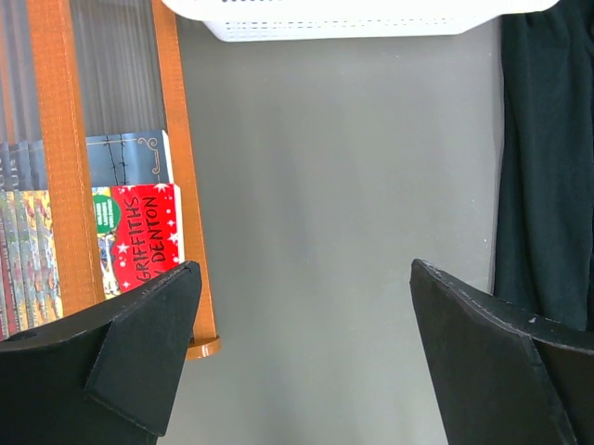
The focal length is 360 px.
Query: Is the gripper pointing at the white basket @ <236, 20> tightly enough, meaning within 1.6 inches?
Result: No
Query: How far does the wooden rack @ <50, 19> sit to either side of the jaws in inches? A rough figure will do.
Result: Left 6 inches
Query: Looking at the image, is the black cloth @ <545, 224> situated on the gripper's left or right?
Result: Right
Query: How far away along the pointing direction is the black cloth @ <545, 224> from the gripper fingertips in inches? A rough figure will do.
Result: 7 inches
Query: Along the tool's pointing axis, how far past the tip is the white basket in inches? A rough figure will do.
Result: 9 inches
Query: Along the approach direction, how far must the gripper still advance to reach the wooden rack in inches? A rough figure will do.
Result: 5 inches
